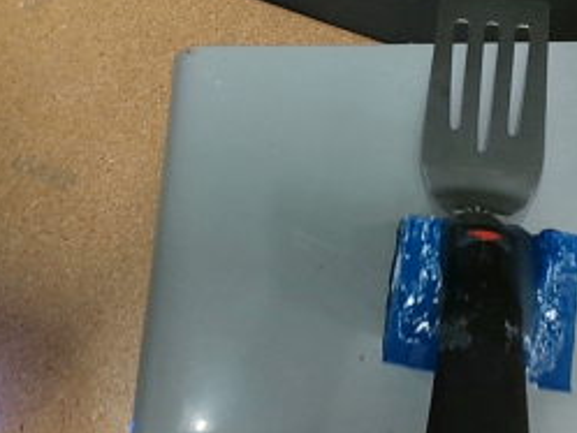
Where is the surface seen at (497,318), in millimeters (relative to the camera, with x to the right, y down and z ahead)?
(53, 26, 179)

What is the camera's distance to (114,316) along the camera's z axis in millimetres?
496

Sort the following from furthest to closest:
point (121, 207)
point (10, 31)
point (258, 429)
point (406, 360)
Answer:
1. point (10, 31)
2. point (121, 207)
3. point (258, 429)
4. point (406, 360)

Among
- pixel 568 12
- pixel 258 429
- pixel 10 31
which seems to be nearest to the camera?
pixel 258 429

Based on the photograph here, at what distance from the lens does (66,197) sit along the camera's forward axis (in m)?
0.529

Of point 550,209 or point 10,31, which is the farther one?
point 10,31

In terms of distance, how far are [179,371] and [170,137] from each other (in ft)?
0.285

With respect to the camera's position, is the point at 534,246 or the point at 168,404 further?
the point at 168,404

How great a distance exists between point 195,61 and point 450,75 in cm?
9.7

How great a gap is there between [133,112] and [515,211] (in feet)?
1.229

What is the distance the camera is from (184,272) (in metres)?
0.246

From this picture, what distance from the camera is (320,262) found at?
241 mm

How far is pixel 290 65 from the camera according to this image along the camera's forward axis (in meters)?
0.268

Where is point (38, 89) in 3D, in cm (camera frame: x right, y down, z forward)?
(-19.3, -9.9, 56.1)

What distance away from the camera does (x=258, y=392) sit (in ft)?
0.751

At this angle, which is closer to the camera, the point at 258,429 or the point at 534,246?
the point at 534,246

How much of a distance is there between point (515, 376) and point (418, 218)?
4.8 centimetres

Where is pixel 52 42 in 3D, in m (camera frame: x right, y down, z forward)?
(-0.187, -0.138, 0.574)

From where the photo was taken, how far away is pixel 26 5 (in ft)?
1.929

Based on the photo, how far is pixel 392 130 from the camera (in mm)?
255

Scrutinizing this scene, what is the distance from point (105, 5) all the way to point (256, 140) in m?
0.377

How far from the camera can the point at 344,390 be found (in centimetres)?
22.6

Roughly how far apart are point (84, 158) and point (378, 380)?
37.3 cm
